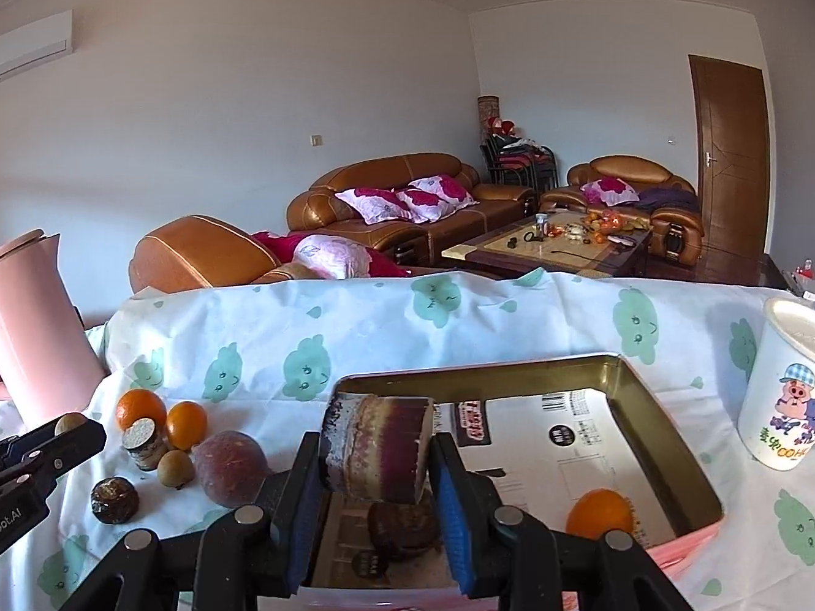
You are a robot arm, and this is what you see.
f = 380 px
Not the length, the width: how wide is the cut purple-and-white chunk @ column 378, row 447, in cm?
I'd say 3.1 centimetres.

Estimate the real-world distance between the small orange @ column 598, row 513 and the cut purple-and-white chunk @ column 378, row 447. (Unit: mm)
Straight line: 121 millimetres.

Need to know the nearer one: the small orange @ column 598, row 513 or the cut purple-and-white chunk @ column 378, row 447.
The cut purple-and-white chunk is in front.

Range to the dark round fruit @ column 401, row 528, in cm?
Roughly 16.4 centimetres from the viewpoint.

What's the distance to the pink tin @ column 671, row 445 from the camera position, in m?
The pink tin @ column 671, row 445 sits about 0.155 metres away.

